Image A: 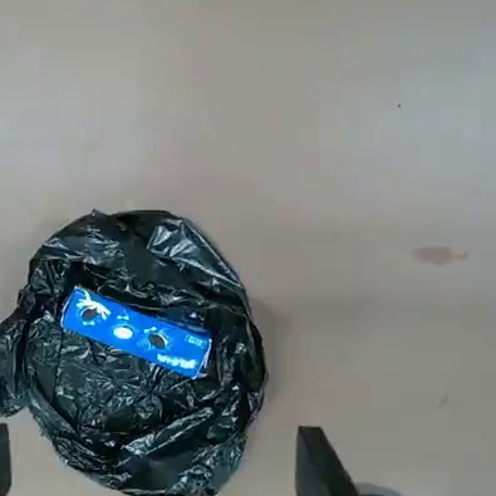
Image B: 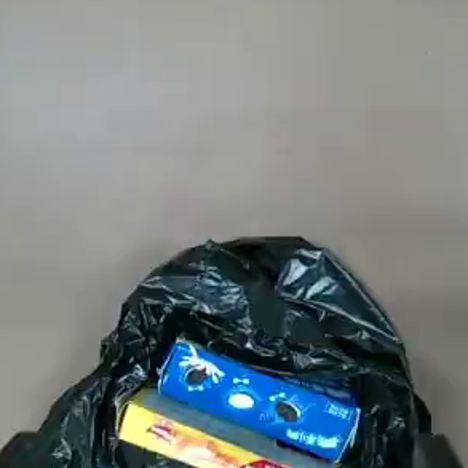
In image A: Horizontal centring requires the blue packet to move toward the right.
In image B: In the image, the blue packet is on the right.
